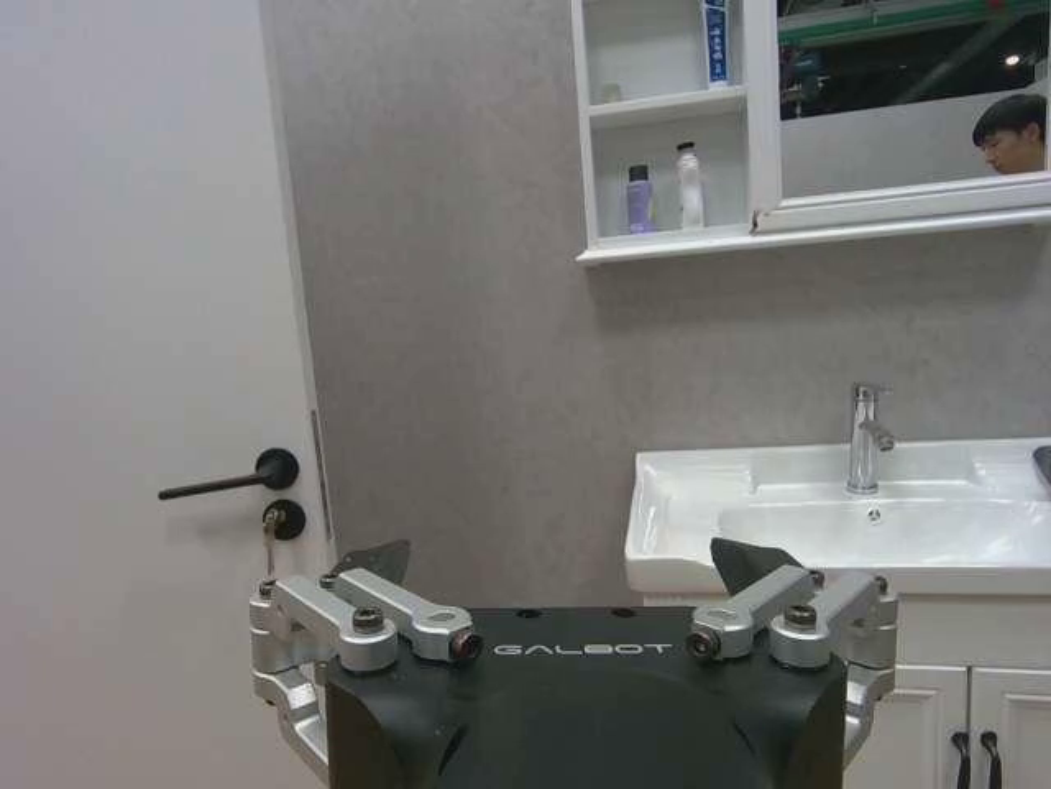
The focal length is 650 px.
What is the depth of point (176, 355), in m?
0.765
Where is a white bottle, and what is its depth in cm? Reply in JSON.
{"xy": [692, 198], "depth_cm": 109.3}
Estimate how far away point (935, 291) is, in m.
1.112
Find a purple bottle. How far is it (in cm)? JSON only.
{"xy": [641, 189], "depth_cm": 111.9}
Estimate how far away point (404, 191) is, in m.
1.265
